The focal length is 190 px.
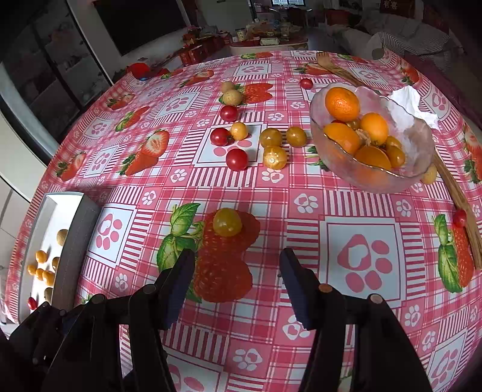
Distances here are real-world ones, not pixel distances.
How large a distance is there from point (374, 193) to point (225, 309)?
0.149m

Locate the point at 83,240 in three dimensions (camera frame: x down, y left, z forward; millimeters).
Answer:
(41, 188, 168)

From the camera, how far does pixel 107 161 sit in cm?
25.8

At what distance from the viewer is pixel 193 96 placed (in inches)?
11.33

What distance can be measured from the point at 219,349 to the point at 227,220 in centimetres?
9.5

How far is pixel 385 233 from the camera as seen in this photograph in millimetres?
111

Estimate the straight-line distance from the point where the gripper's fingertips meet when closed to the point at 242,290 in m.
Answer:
0.024

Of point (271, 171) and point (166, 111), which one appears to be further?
point (166, 111)

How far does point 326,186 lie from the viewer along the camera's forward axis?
0.474 ft

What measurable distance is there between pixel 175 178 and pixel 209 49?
3.484 m

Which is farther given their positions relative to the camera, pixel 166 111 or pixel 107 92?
pixel 107 92

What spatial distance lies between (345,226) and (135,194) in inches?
8.50

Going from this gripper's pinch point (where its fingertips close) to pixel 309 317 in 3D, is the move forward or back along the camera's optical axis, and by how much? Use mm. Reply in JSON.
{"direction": "back", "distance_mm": 67}

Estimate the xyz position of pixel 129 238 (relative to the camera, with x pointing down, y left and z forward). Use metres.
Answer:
(0.033, 0.109, 0.165)

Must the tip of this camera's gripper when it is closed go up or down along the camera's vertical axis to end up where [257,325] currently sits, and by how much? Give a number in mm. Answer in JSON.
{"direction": "down", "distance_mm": 44}

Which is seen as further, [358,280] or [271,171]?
[271,171]

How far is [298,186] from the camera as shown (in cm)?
15.1

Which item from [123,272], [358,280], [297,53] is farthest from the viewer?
[297,53]

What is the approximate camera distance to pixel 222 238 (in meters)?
0.144

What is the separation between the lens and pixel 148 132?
26.0cm

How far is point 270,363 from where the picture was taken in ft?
0.291

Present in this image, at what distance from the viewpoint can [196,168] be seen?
189mm

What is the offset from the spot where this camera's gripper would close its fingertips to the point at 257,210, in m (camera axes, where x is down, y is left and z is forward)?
(-0.033, -0.016, 0.020)

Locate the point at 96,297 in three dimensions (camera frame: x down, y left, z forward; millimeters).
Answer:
(44, 68, 62)

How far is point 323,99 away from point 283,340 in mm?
203

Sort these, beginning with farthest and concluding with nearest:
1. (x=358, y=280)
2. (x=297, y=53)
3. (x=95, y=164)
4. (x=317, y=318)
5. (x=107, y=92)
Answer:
(x=107, y=92)
(x=297, y=53)
(x=95, y=164)
(x=358, y=280)
(x=317, y=318)
